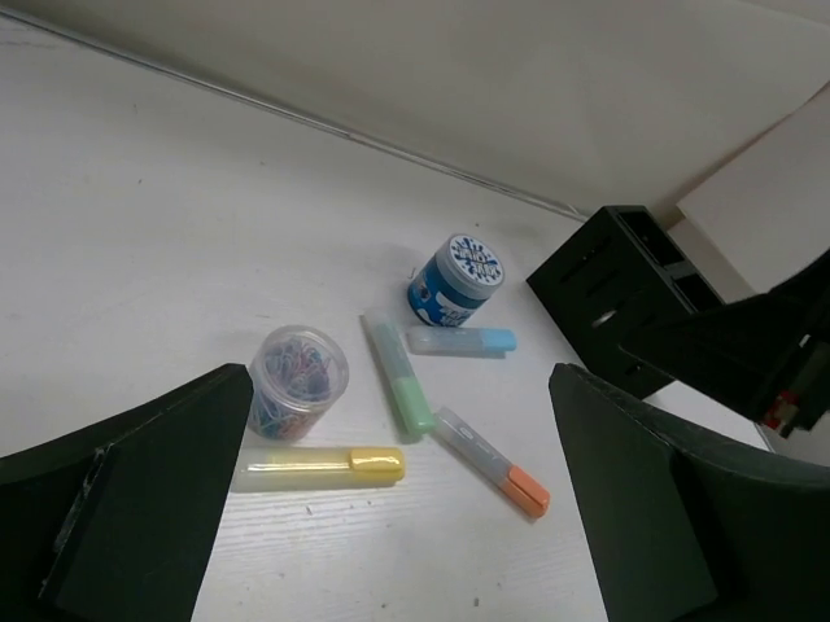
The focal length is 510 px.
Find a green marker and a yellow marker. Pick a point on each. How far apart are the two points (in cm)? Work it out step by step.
Green marker: pixel (419, 421), depth ≈ 38.3 cm
Yellow marker: pixel (266, 469), depth ≈ 31.3 cm
Difference in the image plane ≈ 9.6 cm
Depth difference = 38.3 - 31.3 = 7.0 cm
Straight-line distance = sqrt(difference in the image plane^2 + depth difference^2) = sqrt(9.6^2 + 7.0^2) = 11.9 cm
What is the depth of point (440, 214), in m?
0.60
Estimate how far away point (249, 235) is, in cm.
42.5
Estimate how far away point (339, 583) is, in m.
0.30
